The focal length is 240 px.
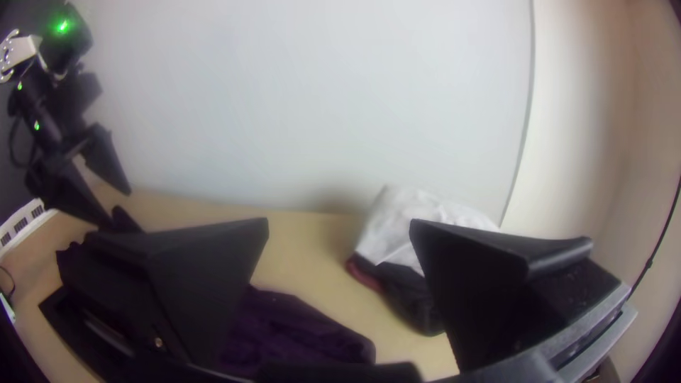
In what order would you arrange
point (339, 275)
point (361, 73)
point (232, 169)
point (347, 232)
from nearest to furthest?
point (339, 275)
point (347, 232)
point (361, 73)
point (232, 169)

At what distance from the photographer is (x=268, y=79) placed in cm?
61.8

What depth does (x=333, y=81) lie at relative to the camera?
61.6cm

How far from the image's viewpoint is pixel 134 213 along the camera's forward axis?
0.487 metres

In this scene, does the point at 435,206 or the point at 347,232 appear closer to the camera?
the point at 435,206

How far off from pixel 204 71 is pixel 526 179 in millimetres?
1117

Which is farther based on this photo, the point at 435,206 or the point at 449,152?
the point at 449,152

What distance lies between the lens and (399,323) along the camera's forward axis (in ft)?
0.972

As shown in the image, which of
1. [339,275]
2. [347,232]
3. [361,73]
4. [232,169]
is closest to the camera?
[339,275]

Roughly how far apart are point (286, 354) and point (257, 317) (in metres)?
0.070

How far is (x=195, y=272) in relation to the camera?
0.055 meters

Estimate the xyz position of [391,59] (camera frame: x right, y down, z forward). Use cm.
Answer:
(13.3, -26.9, 59.0)

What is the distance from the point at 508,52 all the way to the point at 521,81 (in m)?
0.101

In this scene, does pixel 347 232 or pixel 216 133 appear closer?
pixel 347 232

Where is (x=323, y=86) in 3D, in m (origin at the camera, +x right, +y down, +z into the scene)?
(-0.047, -0.200, 0.621)

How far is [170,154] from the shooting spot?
697 mm

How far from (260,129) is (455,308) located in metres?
0.671

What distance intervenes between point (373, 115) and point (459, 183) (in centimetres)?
34.6

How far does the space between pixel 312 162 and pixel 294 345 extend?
1.690ft

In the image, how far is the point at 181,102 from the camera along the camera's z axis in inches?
25.14

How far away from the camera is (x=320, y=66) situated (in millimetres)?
603

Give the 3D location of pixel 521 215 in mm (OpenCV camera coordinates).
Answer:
(691, 205, 733)

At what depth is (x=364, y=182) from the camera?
2.322ft
